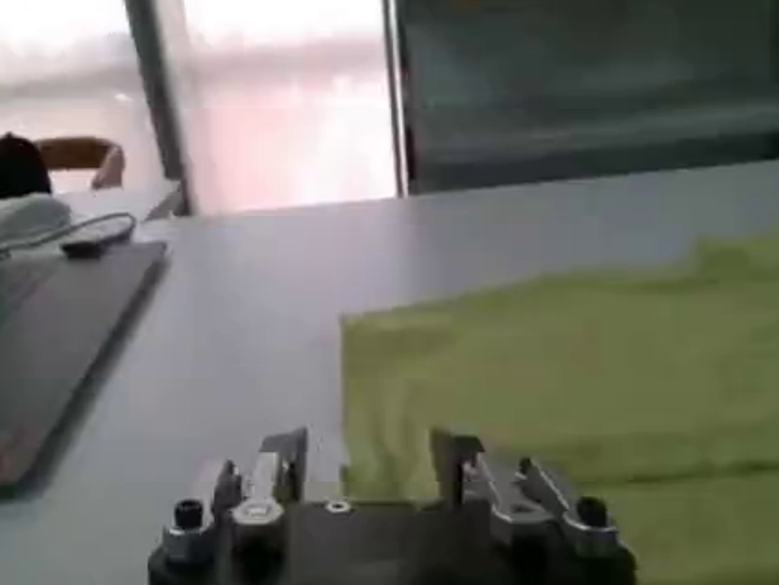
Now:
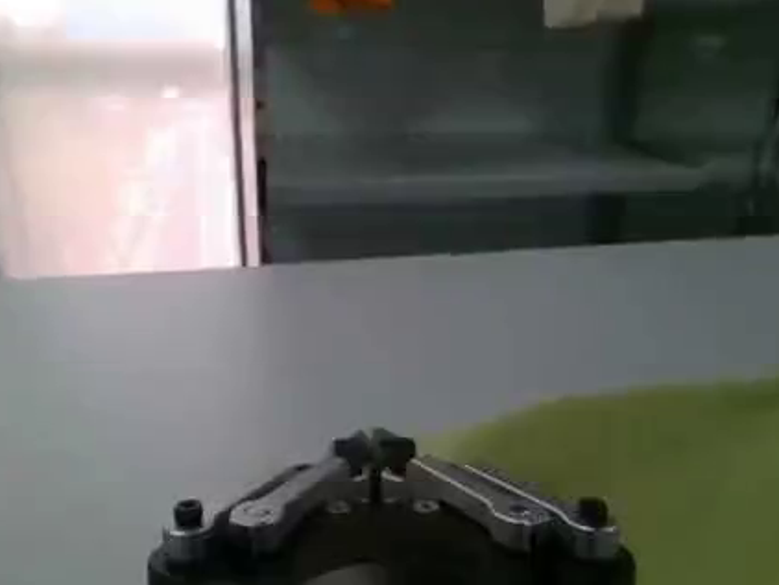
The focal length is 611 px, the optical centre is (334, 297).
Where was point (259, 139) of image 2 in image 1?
[406, 109]
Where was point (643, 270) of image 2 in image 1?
[724, 185]
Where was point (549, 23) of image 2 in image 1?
out of view
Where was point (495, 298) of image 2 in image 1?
[577, 209]
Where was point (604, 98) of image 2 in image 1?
[776, 35]
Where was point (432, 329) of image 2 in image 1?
[517, 229]
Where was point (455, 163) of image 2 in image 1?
[597, 117]
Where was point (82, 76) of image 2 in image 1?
[264, 72]
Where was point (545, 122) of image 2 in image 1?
[705, 68]
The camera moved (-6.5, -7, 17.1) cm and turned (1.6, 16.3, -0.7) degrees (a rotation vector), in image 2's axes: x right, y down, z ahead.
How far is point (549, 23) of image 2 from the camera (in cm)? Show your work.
Same point in image 1: out of view, so can't triangulate
Depth ~ 104.4 cm
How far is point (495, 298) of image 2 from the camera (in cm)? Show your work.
Same point in image 1: (577, 209)
Lens distortion: small
Without the rotation = (577, 209) rotated by (-1.6, -16.3, 0.7) degrees = (392, 233)
Shift in x = 392 - 495 = -103 px
Pixels from centre = 392 - 334 = 58 px
Depth = (focal length * move right - pixels from centre * move ahead) / shift = (611 * (-6.5) - 58 * 17.1) / (-103) = (-3971.5 - 991.8) / (-103) = -4963.3 / (-103) = 48.2 cm
